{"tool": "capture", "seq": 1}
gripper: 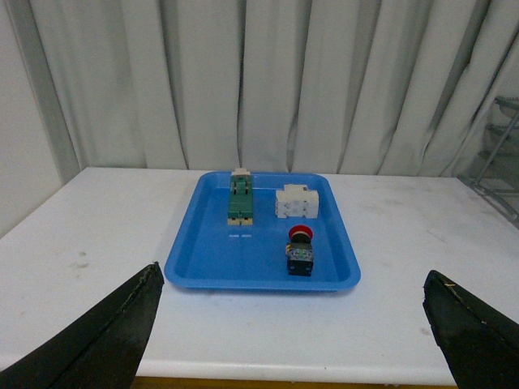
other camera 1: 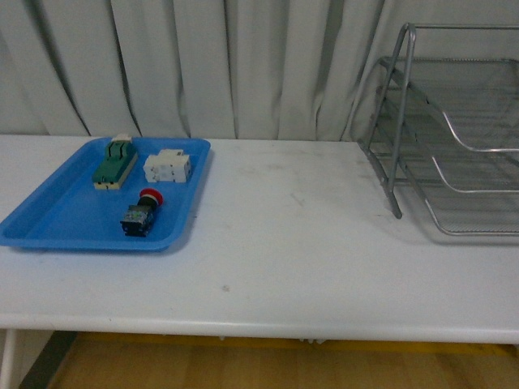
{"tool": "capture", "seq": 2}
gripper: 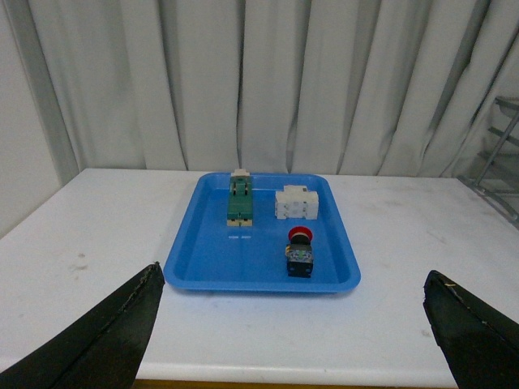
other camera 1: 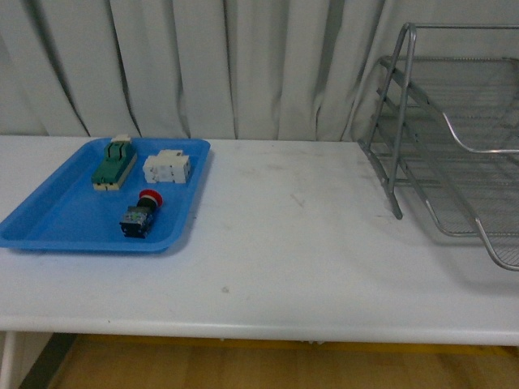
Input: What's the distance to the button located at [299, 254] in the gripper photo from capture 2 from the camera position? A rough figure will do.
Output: About 46cm.
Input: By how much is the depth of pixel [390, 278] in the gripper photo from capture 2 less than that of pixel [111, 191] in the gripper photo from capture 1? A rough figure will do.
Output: 21cm.
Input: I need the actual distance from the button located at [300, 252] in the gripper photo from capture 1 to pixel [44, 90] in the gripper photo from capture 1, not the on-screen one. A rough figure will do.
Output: About 58cm.
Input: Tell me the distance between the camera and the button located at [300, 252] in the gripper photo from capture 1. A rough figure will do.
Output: About 47cm.
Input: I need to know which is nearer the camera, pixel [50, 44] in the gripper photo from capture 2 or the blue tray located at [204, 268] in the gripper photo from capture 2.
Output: The blue tray located at [204, 268] in the gripper photo from capture 2.
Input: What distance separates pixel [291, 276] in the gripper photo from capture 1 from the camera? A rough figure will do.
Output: About 47cm.
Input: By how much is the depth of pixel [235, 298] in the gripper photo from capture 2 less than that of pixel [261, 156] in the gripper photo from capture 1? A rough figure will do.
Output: 29cm.
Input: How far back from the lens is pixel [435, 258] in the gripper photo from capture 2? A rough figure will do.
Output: About 51cm.
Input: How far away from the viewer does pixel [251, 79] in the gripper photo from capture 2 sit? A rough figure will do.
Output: About 62cm.
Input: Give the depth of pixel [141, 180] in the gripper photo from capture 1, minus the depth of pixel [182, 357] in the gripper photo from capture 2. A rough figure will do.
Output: 37cm.
